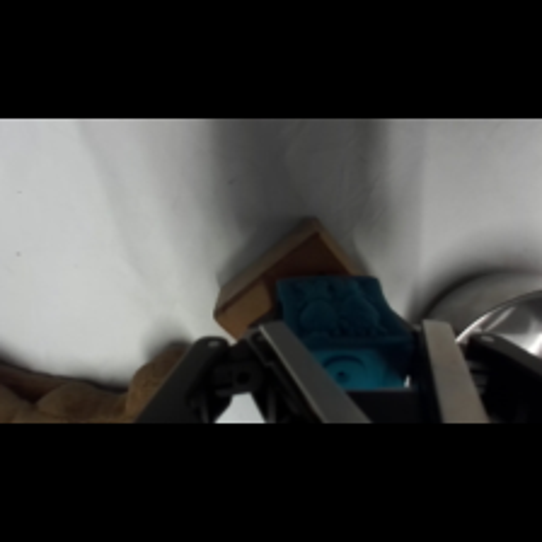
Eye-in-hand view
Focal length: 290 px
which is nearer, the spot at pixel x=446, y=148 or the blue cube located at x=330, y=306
The blue cube located at x=330, y=306 is nearer the lens.

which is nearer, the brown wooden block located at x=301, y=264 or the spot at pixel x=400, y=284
The brown wooden block located at x=301, y=264 is nearer the lens.

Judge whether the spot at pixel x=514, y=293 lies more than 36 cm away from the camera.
no

